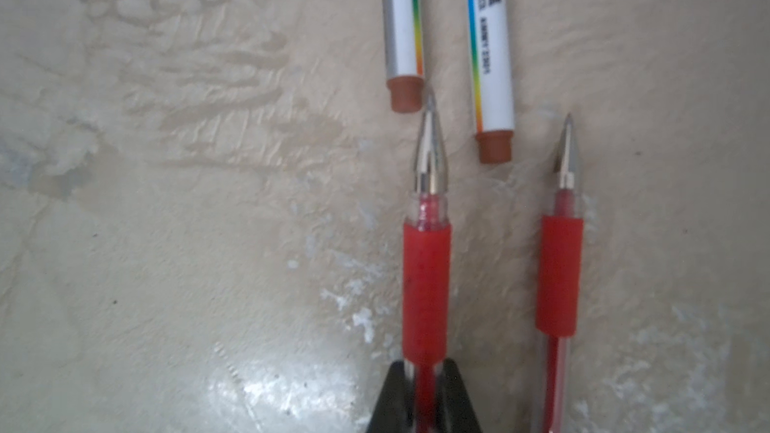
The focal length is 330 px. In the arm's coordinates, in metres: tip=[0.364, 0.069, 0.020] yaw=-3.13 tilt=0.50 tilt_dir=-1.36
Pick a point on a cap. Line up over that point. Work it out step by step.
Cap: pixel (406, 86)
Spot straight below the gripper: (418, 384)
Gap right in the image: about -0.002 m
Gap up in the image: about 0.078 m
Image right, in the arm's axes = (cos(yaw), sin(yaw)) = (cos(-3.13), sin(-3.13)) = (-1.000, -0.012)
Image up, in the arm's axes = (-sin(yaw), cos(yaw)) = (0.012, -1.000)
Move = gap right * image right + gap up * image up = -0.002 * (-1.000, -0.012) + 0.078 * (0.012, -1.000) = (0.003, -0.078) m
Target = tip + move = (0.364, 0.069) + (0.003, -0.078) = (0.367, -0.009) m
Length of the move = sqrt(0.003^2 + (-0.078)^2) = 0.078 m
Lined up to begin with (within 0.02 m)? 0.078 >= 0.02, so no
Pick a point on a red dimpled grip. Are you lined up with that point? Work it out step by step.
Red dimpled grip: pixel (562, 231)
Spot straight below the gripper: (418, 384)
Gap right in the image: about 0.038 m
Gap up in the image: about 0.041 m
Image right, in the arm's axes = (cos(yaw), sin(yaw)) = (cos(-3.13), sin(-3.13)) = (-1.000, -0.012)
Image up, in the arm's axes = (-sin(yaw), cos(yaw)) = (0.012, -1.000)
Move = gap right * image right + gap up * image up = 0.038 * (-1.000, -0.012) + 0.041 * (0.012, -1.000) = (-0.038, -0.041) m
Target = tip + move = (0.364, 0.069) + (-0.038, -0.041) = (0.326, 0.028) m
Length of the move = sqrt((-0.038)^2 + (-0.041)^2) = 0.056 m
Lined up (within 0.02 m)? 0.056 >= 0.02, so no
